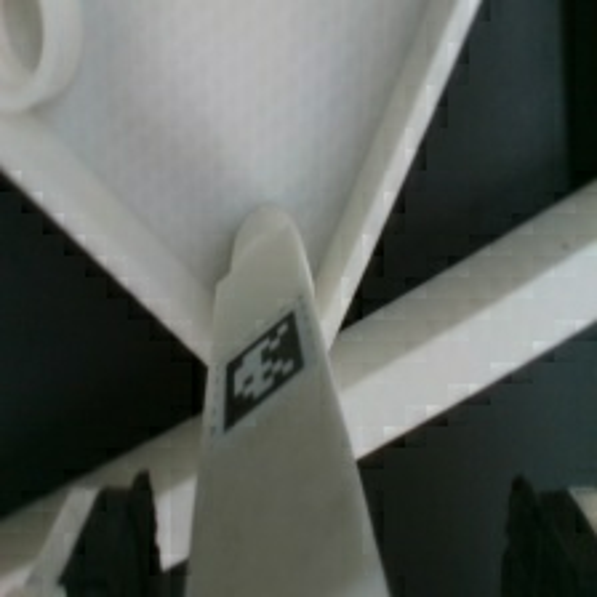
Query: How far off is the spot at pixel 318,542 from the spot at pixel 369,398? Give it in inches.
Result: Roughly 4.5 in.
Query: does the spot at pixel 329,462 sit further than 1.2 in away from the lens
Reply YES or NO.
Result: YES.
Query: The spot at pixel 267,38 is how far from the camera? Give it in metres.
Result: Approximately 0.169 m.
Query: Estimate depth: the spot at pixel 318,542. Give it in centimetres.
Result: Depth: 6.6 cm.
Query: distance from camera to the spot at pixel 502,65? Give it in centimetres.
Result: Around 18.6 cm.
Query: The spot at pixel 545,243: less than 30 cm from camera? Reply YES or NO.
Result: YES.
